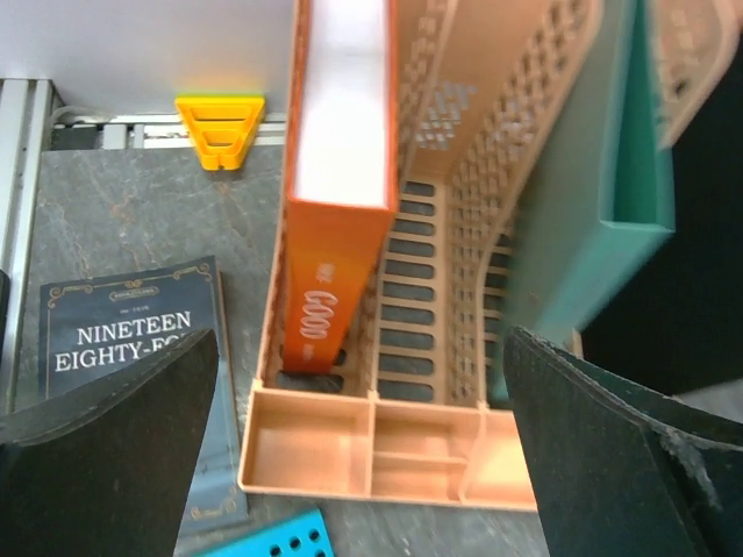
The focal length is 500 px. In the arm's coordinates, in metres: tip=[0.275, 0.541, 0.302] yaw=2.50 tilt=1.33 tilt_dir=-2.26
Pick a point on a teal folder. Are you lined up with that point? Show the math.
Teal folder: at (594, 214)
Going straight down, the gripper lands at: (295, 448)
Offset right in the image: about 0.087 m
Offset up in the image: about 0.052 m
Image right, in the arm's axes = (cos(yaw), sin(yaw)) = (cos(2.50), sin(2.50)) = (-0.801, 0.598)
Image up, in the arm's axes = (-sin(yaw), cos(yaw)) = (-0.598, -0.801)
Move = offset right * image right + offset up * image up = 0.087 * (-0.801, 0.598) + 0.052 * (-0.598, -0.801) = (-0.101, 0.010) m
Goal = tip + move = (0.275, 0.541) + (-0.101, 0.010) = (0.174, 0.551) m
Distance to move = sqrt((-0.101)^2 + 0.010^2) = 0.101 m
Lined up (within 0.02 m)? 0.101 >= 0.02, so no
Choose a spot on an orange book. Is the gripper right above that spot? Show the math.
Orange book: at (341, 181)
Going straight down, the gripper lands at: (295, 448)
Offset right in the image: about -0.004 m
Offset up in the image: about 0.068 m
Image right, in the arm's axes = (cos(yaw), sin(yaw)) = (cos(2.50), sin(2.50)) = (-0.801, 0.598)
Image up, in the arm's axes = (-sin(yaw), cos(yaw)) = (-0.598, -0.801)
Move = offset right * image right + offset up * image up = -0.004 * (-0.801, 0.598) + 0.068 * (-0.598, -0.801) = (-0.037, -0.057) m
Goal = tip + move = (0.275, 0.541) + (-0.037, -0.057) = (0.238, 0.484) m
Distance to move = sqrt((-0.037)^2 + (-0.057)^2) = 0.068 m
Lined up (within 0.02 m)? 0.068 >= 0.02, so no
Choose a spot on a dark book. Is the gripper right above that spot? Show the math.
Dark book: at (112, 318)
Going straight down, the gripper lands at: (295, 448)
Offset right in the image: about -0.156 m
Offset up in the image: about 0.097 m
Image right, in the arm's axes = (cos(yaw), sin(yaw)) = (cos(2.50), sin(2.50)) = (-0.801, 0.598)
Image up, in the arm's axes = (-sin(yaw), cos(yaw)) = (-0.598, -0.801)
Move = offset right * image right + offset up * image up = -0.156 * (-0.801, 0.598) + 0.097 * (-0.598, -0.801) = (0.067, -0.171) m
Goal = tip + move = (0.275, 0.541) + (0.067, -0.171) = (0.342, 0.370) m
Distance to move = sqrt(0.067^2 + (-0.171)^2) = 0.184 m
Lined up (within 0.02 m)? 0.184 >= 0.02, so no
